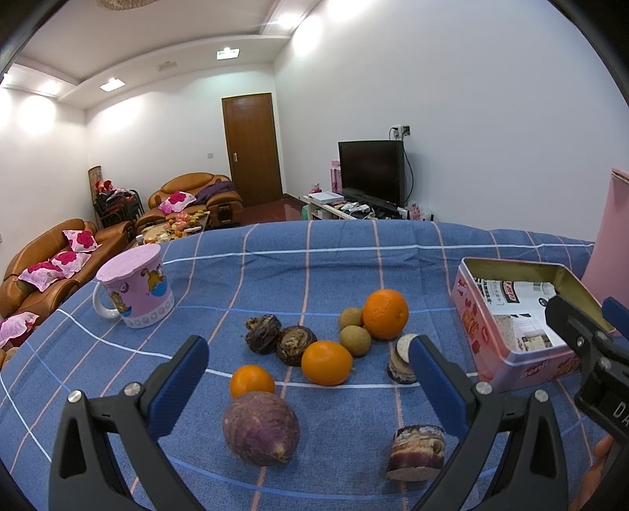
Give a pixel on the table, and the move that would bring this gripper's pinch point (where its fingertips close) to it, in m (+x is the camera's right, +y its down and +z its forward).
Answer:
(315, 267), offset (0.010, -0.036, 0.169)

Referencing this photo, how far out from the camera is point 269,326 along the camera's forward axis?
206mm

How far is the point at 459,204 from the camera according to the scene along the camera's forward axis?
1.14 m

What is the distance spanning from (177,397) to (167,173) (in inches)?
170.71

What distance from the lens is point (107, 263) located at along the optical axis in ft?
0.82

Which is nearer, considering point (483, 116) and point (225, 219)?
point (483, 116)

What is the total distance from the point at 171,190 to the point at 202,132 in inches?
45.85

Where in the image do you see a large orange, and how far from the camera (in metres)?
(385, 313), 0.198 metres

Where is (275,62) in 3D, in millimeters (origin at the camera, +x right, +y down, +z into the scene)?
(-573, -3683, 3099)

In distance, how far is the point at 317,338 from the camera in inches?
8.87

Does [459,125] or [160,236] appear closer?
[459,125]

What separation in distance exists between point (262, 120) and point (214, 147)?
3.198 feet

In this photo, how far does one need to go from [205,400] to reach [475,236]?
0.37 metres

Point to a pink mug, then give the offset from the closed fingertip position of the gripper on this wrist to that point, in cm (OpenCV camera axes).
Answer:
(134, 291), offset (-20.4, -0.8, 10.0)

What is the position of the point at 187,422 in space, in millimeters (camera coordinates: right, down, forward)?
(-94, 120, 143)

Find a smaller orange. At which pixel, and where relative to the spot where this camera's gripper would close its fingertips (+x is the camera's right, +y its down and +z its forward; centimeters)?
(252,381), offset (-3.9, 4.6, 2.4)

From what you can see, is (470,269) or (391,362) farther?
(470,269)

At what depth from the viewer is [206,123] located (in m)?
3.28

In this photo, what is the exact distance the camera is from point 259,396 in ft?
0.41

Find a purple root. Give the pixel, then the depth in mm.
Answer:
[260,427], 106 mm

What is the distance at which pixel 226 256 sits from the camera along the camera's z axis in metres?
0.33

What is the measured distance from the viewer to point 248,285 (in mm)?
305
